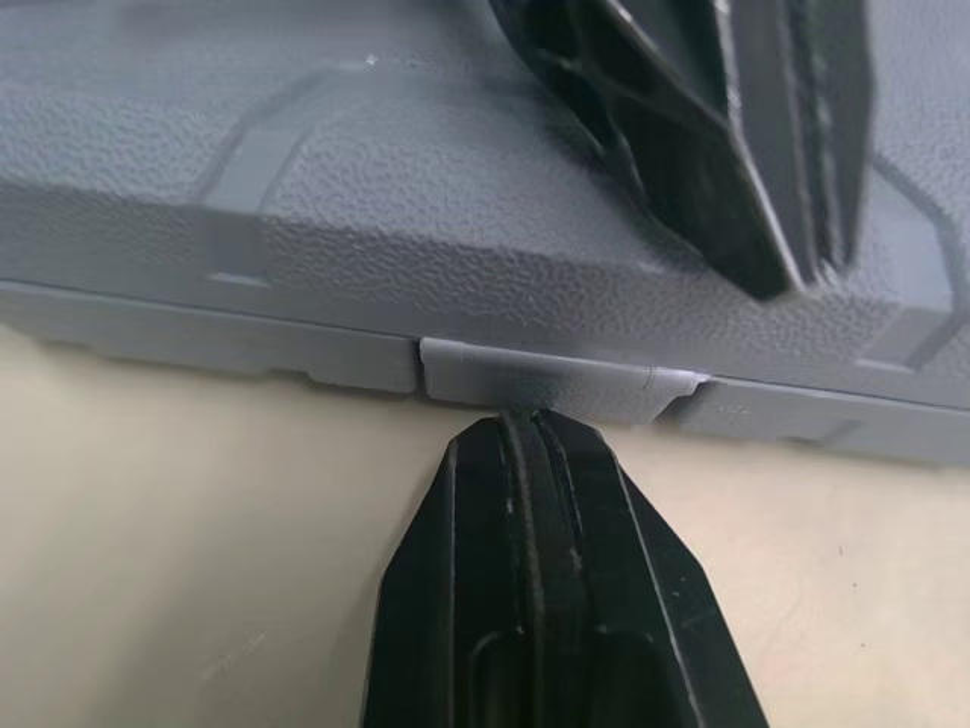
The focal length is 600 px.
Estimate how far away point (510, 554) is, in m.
0.06
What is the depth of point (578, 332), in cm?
7.9
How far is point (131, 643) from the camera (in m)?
0.09
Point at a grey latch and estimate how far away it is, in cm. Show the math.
Location: (538, 379)
Endpoints: (424, 369), (673, 400)
Size in the image = √((673 - 424)² + (400 - 369)²) = 251 px
Actual size ≈ 3.7 cm
Distance from the camera = focal length × actual size / size in the image = 600 × 3.7 / 251 = 8.8 cm
